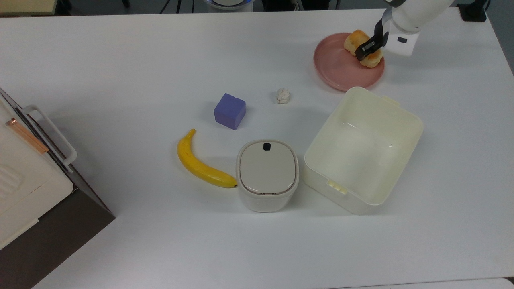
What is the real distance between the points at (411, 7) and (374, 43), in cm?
18.3
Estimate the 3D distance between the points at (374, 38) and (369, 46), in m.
0.02
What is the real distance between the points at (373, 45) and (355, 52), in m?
0.06
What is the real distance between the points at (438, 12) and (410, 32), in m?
0.08
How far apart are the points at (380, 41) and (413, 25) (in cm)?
11.3
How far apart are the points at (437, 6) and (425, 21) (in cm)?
5.4
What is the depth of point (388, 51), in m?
0.81
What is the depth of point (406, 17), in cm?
75.7
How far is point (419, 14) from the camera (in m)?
0.72
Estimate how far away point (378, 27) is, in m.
0.86
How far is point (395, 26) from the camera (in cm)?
79.3
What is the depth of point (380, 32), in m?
0.86
